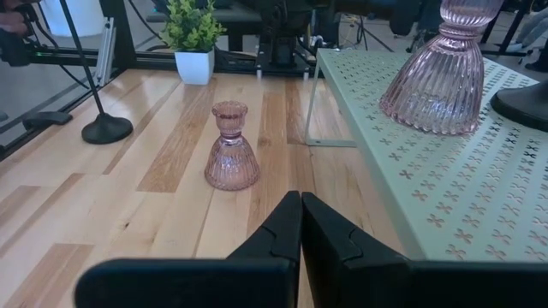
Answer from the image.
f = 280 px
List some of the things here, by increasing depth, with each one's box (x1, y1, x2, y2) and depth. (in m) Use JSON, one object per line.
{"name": "pink glass vase", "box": [380, 0, 503, 135], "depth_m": 0.183}
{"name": "black round stand base", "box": [491, 81, 548, 132], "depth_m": 0.203}
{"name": "pink glass vase", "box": [205, 101, 259, 191], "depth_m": 0.322}
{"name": "black round stand base", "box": [81, 114, 134, 145], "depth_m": 0.393}
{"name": "green potted plant", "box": [161, 0, 225, 85], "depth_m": 0.509}

